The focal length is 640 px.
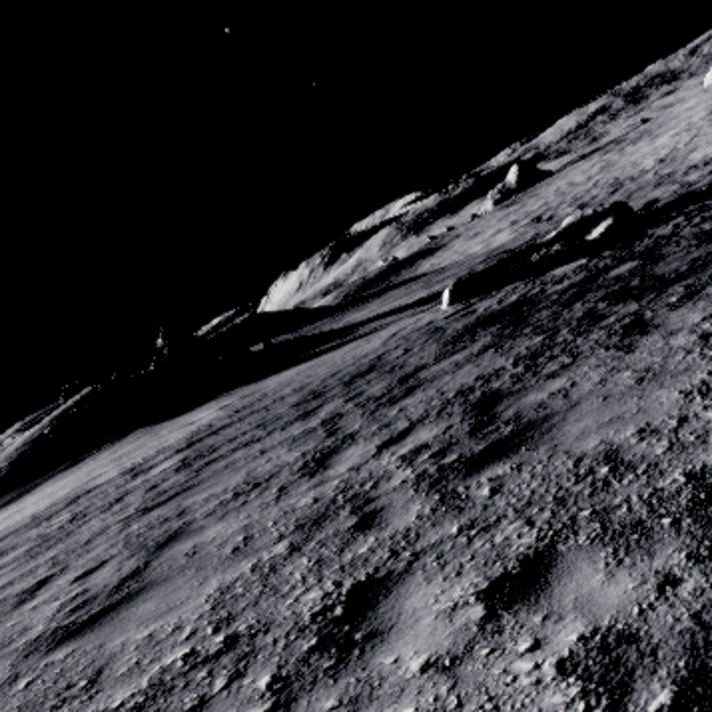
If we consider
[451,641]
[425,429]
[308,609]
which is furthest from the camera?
[425,429]

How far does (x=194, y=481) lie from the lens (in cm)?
1034

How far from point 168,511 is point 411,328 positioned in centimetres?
1136

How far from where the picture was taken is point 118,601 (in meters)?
5.92

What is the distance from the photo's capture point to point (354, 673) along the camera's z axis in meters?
3.37

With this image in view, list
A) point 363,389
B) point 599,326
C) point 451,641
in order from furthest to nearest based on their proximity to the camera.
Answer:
point 363,389 > point 599,326 > point 451,641

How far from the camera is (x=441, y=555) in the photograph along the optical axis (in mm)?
4357

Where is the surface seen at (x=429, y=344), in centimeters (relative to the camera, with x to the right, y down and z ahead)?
(146, -18, 1433)

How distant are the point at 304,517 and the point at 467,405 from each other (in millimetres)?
2685

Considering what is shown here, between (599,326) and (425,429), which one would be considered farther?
(599,326)

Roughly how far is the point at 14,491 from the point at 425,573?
2345cm

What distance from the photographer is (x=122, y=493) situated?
40.6 ft

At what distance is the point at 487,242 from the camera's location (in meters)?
66.5

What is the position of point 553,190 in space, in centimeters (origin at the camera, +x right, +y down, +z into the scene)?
(2360, -2009, 8716)

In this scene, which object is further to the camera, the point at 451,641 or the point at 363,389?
the point at 363,389

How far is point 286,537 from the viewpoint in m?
5.87

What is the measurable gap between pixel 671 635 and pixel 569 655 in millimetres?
412

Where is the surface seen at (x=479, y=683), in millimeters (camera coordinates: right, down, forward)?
(549, 1521, 2961)

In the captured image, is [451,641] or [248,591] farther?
[248,591]

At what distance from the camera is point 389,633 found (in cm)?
363

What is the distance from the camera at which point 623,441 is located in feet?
16.8

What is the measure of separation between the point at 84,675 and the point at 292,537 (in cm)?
213

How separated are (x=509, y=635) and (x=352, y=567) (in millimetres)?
1664
